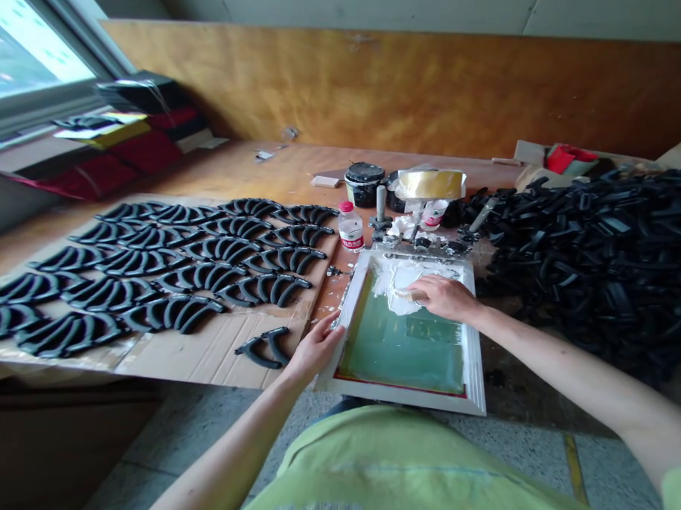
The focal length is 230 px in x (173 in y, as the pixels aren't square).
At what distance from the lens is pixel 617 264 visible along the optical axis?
1.465 feet

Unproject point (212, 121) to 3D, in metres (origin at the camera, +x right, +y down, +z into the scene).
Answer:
(-0.604, -0.872, 1.279)

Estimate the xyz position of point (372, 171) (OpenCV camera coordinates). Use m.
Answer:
(0.109, -0.355, 0.737)

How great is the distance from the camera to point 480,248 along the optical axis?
0.652m

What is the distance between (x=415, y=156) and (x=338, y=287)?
0.909 metres

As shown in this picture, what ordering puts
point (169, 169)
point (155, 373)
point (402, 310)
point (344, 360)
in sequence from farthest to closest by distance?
point (169, 169) > point (155, 373) > point (402, 310) > point (344, 360)

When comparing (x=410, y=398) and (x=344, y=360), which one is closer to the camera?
(x=410, y=398)

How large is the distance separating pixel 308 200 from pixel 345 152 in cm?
49.2

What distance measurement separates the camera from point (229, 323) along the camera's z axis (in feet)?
1.937

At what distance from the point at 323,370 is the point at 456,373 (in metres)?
0.215

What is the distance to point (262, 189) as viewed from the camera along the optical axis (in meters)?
0.982

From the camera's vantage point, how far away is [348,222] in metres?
0.576

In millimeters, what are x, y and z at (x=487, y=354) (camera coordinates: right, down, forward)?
(324, 291, 458)

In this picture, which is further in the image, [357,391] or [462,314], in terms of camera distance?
[357,391]

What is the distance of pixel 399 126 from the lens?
0.997m

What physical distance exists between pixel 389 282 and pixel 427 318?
4.83 inches

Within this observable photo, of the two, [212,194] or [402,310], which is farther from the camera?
[212,194]

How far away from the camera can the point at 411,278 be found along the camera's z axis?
49.0 centimetres

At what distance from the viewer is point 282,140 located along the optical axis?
1248mm

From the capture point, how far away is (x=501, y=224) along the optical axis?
24.45 inches

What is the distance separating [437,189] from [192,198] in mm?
941

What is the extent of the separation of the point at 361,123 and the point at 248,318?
1.112m

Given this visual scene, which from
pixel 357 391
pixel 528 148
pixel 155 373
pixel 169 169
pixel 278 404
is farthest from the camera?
pixel 169 169
